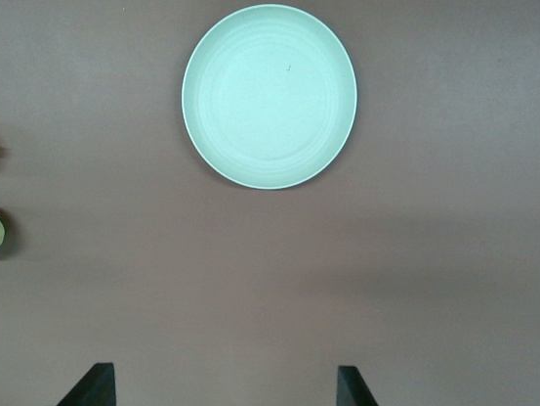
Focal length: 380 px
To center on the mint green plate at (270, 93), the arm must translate right.
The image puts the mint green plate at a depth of 50.2 centimetres.
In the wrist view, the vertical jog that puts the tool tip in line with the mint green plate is 20.9 centimetres up.
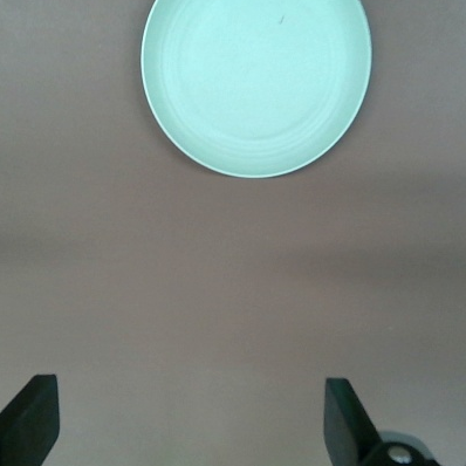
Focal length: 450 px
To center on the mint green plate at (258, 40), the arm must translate right.
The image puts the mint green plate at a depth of 45.6 centimetres.
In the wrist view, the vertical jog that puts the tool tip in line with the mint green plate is 20.9 centimetres up.
